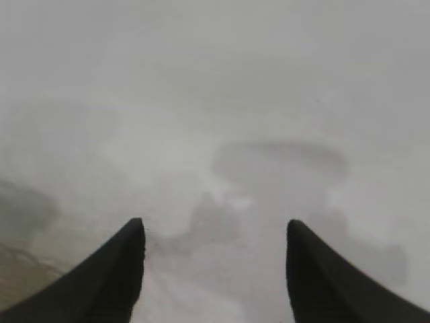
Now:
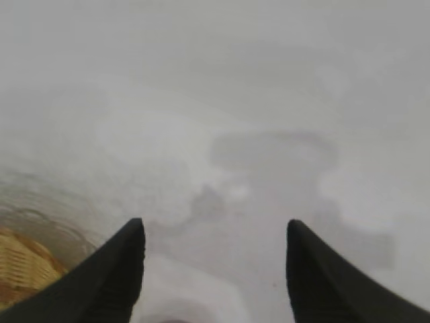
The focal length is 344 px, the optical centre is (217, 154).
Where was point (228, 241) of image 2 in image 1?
[226, 274]
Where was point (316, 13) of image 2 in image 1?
[310, 33]
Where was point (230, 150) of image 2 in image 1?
[226, 177]
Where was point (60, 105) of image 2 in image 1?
[49, 135]
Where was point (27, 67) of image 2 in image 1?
[17, 96]
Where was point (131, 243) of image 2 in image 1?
on the gripper
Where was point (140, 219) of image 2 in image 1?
on the gripper
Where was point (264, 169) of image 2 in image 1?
[262, 197]
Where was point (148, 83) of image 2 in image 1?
[140, 109]
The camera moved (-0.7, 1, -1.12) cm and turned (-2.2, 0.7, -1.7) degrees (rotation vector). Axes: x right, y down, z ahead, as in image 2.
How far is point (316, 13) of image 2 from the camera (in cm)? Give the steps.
Same point in image 1: (310, 33)
Lens distortion: small
Without the rotation = (310, 33) rotated by (2.2, -0.7, 1.7) degrees = (311, 21)
Parallax in y = 21 - 13 = 8 px, too small to triangulate
Estimated depth ≈ 26.2 cm
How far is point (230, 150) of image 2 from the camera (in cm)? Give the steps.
Same point in image 1: (226, 177)
Lens distortion: small
Without the rotation = (226, 177) rotated by (2.2, -0.7, 1.7) degrees = (221, 164)
Parallax in y = 164 - 150 = 14 px
Pixels from centre = 164 - 154 = 10 px
Depth = (focal length · move down - pixels from centre · move ahead) / parallax = (344 · 1 - 10 · (-1.12)) / 14 = (344 - (-11.2)) / 14 = 355.2 / 14 = 25.4 cm
